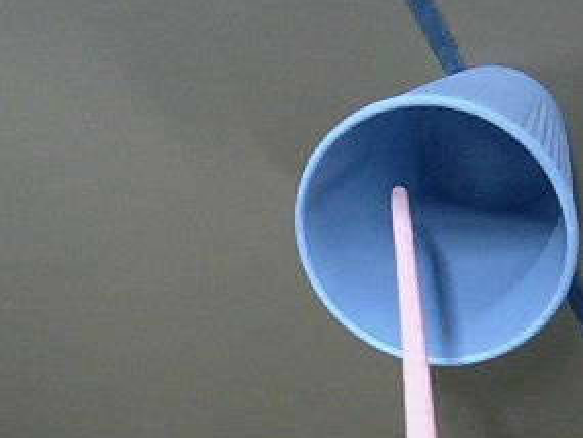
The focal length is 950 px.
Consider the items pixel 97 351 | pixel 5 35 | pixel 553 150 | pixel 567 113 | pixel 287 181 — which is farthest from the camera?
pixel 97 351

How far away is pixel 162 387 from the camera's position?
46.7cm

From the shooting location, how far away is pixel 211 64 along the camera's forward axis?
0.396m

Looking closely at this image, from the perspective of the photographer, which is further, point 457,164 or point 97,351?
point 97,351

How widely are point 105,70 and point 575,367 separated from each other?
234 millimetres

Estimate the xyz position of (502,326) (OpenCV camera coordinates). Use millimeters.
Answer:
(64, 33, 284)

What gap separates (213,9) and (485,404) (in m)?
0.200

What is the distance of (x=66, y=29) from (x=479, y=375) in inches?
9.00

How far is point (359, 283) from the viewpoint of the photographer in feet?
0.999

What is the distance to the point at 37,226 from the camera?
0.459 metres

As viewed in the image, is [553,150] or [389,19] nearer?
[553,150]

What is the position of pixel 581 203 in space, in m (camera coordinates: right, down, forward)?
(0.112, -0.006, 0.359)

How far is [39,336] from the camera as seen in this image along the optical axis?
0.484 meters

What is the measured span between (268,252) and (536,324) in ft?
0.562

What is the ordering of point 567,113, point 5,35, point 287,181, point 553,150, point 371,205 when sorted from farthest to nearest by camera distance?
point 5,35
point 287,181
point 567,113
point 371,205
point 553,150

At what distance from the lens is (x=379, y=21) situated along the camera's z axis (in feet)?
1.196

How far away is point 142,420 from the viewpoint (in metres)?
0.479

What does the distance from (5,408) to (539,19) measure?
0.341m

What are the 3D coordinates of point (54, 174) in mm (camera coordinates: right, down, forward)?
(-108, -19, 445)

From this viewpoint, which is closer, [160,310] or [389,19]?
[389,19]

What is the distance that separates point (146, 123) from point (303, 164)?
7.2 centimetres

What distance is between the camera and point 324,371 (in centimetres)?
42.9

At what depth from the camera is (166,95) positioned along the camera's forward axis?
16.10 inches
